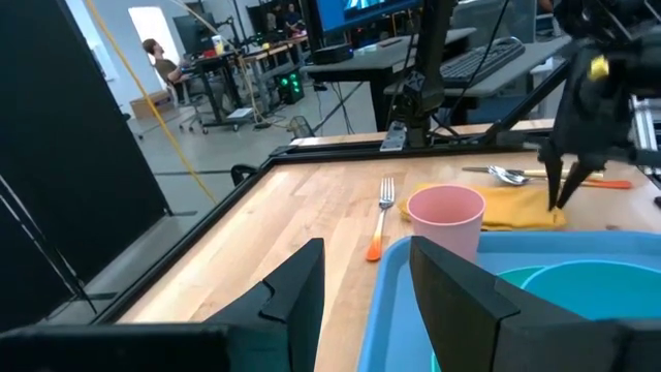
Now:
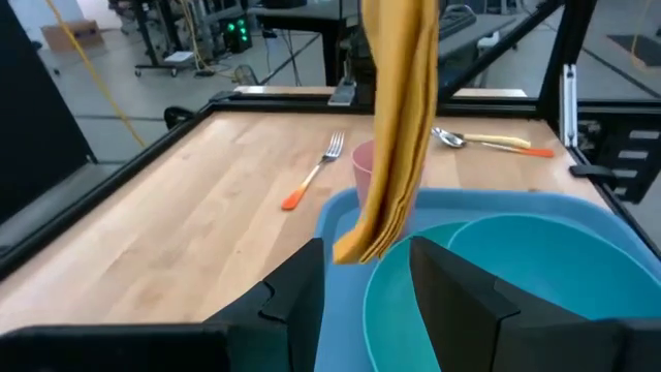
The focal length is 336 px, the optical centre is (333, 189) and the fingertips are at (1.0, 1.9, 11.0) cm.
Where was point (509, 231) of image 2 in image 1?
[588, 280]
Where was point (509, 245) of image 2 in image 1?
[591, 294]
